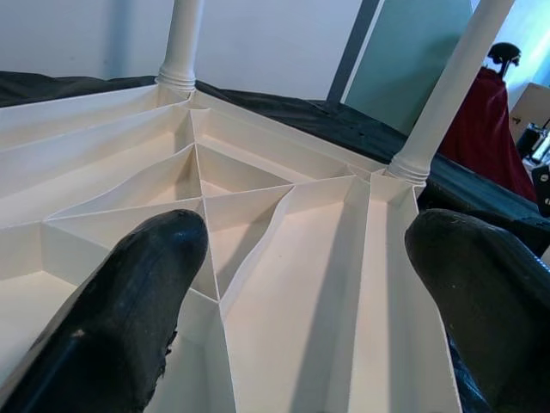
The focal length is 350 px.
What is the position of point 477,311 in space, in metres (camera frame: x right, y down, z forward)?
(0.042, 0.022, 0.074)

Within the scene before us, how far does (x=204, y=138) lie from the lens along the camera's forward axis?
431 millimetres

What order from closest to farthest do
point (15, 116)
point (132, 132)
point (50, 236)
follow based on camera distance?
point (50, 236), point (15, 116), point (132, 132)

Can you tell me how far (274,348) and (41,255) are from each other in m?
0.13

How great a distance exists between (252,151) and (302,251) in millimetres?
201

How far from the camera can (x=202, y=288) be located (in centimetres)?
17.0

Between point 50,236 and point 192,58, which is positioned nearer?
point 50,236

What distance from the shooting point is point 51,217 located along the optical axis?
0.17 m

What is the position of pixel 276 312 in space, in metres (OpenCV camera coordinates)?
(0.000, 0.059, 0.199)

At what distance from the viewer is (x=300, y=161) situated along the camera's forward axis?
41.7 cm

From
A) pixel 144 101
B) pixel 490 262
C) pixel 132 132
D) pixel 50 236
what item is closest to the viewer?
pixel 490 262

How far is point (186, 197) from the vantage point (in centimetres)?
28.6

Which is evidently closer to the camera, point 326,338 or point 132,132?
point 326,338

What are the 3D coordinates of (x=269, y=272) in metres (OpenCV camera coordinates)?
(-0.005, 0.041, 0.228)

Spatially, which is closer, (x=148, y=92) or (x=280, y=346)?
(x=280, y=346)

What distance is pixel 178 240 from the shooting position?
85 millimetres

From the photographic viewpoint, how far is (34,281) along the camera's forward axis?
17.4cm

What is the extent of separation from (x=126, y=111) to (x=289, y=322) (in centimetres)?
29.3

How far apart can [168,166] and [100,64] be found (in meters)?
0.37

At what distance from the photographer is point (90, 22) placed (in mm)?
513

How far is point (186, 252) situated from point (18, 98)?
1.278 ft

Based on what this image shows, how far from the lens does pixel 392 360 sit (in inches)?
7.44

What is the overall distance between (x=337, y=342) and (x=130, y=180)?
6.76 inches
